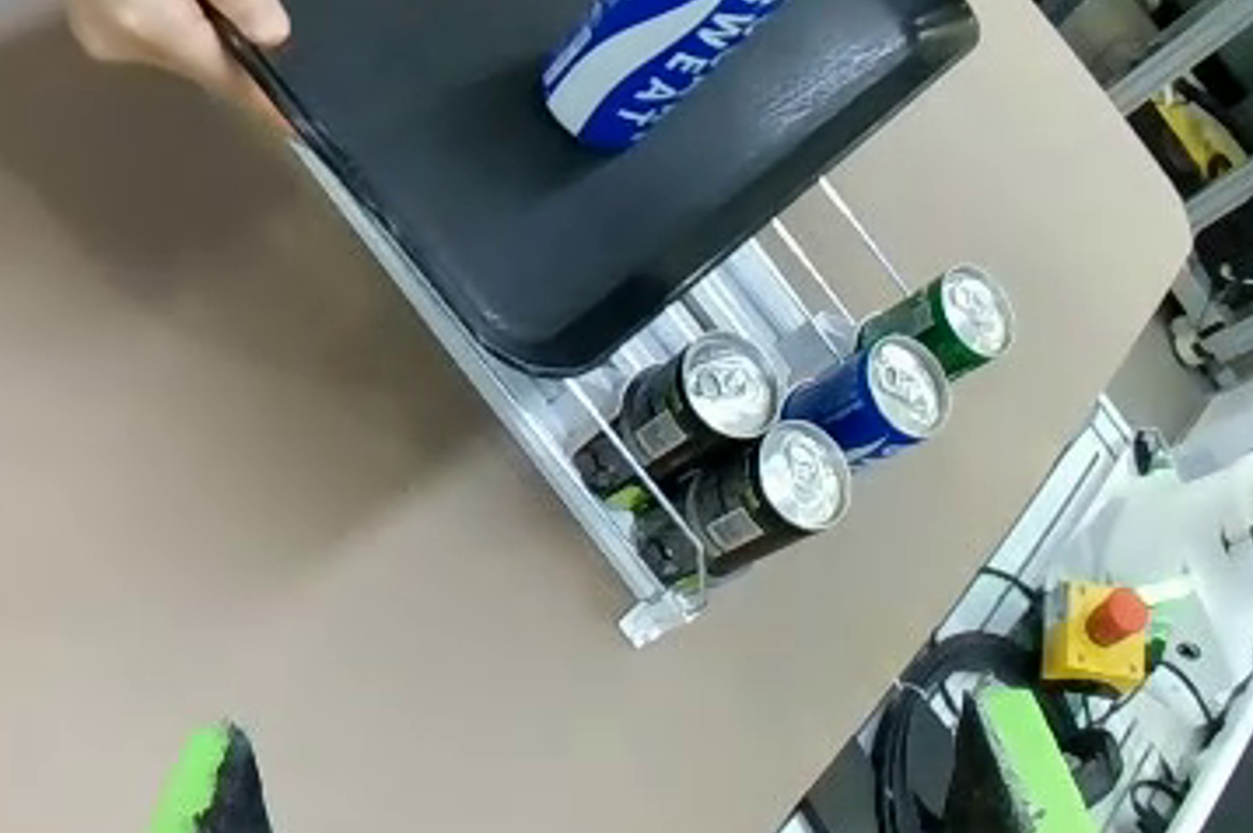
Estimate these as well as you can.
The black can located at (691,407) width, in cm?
4.9
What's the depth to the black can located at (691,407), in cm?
54.8
